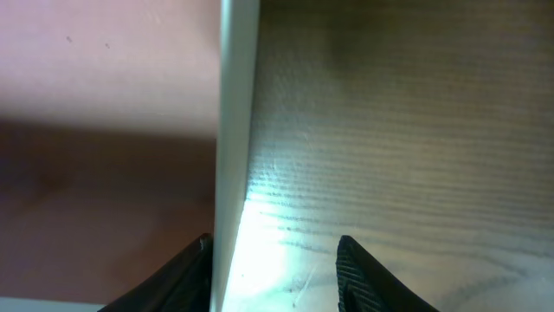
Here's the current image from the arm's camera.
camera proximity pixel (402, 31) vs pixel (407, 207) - Pixel (402, 31).
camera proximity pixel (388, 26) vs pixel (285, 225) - Pixel (388, 26).
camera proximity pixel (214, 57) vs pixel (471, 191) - Pixel (214, 57).
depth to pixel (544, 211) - 175 millimeters.
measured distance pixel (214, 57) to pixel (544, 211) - 220 millimeters.
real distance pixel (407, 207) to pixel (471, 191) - 40 millimeters.
